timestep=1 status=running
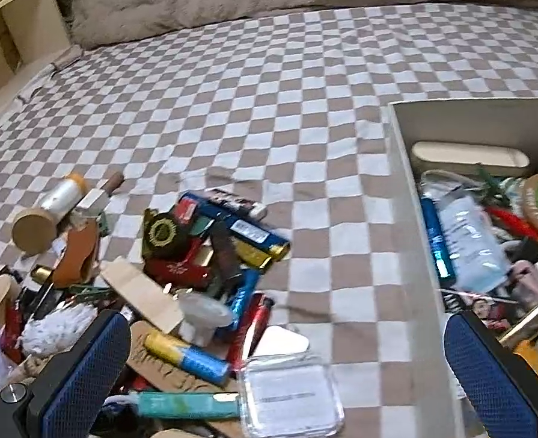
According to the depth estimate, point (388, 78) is 57.3 cm from the camera.
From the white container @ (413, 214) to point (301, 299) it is 13.7 cm.
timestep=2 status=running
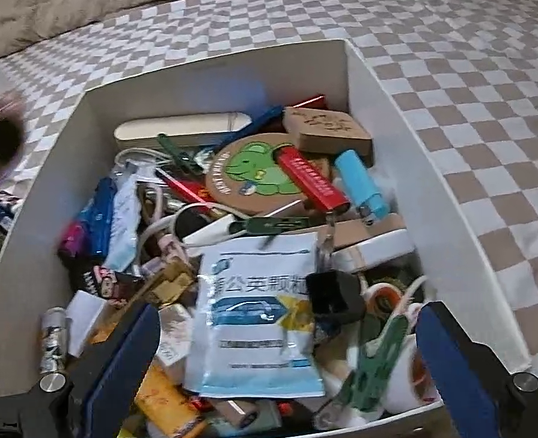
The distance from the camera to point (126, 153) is 33.6 cm.
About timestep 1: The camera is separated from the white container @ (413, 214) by 24.3 cm.
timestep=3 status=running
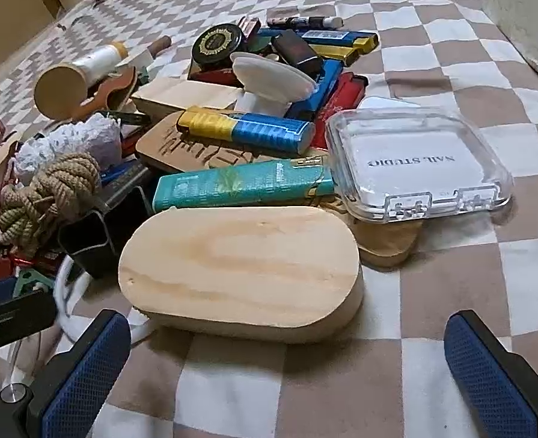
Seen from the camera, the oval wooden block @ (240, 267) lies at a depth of 12.2 cm.
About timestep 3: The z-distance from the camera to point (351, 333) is 12.0 cm.
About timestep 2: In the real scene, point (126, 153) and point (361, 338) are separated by 27.1 cm, point to point.
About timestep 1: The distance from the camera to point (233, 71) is 69.2 cm.
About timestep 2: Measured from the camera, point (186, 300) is 21.5 cm away.
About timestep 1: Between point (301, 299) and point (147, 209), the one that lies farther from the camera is point (147, 209).
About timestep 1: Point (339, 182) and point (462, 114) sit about 16.3 cm from each other.
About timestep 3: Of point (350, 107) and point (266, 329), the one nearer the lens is point (266, 329).
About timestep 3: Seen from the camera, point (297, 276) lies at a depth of 11.4 cm.
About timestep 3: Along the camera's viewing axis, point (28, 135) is 39.0 cm out.
